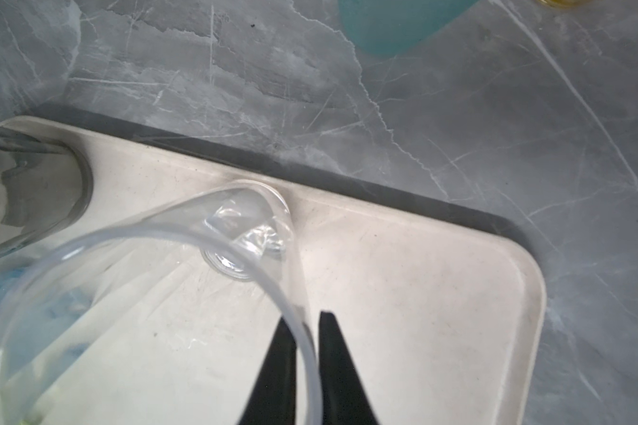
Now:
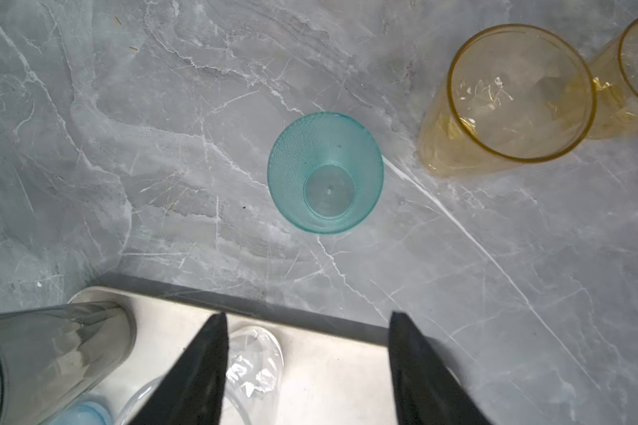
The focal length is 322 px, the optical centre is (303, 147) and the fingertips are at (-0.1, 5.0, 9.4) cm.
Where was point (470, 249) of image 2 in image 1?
[572, 109]
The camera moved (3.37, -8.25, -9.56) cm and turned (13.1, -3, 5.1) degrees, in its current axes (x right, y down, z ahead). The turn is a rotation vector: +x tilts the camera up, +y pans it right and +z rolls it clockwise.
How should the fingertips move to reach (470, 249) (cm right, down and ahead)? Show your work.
Match in image 1: (572, 109)
Lens distortion: small
Without the rotation = (572, 109) rotated by (-13.1, 3, -5.1) degrees = (598, 157)
Parallax in x = 598 - 470 = 128 px
Pixels from centre = 598 - 303 = 295 px
Depth = (focal length · move right - pixels from centre · move ahead) / parallax = (322 · 3.37 - 295 · (-9.56)) / 128 = (1085.14 - (-2820.2)) / 128 = 3905.34 / 128 = 30.5 cm
Right of the camera ≈ 15.8 cm
Down from the camera ≈ 9.1 cm
Offset = (right, down, depth) - fingertips = (15.8, 9.1, 30.5) - (-0.1, 5.0, 9.4) = (15.9, 4.1, 21.1) cm
Between the fingers? no
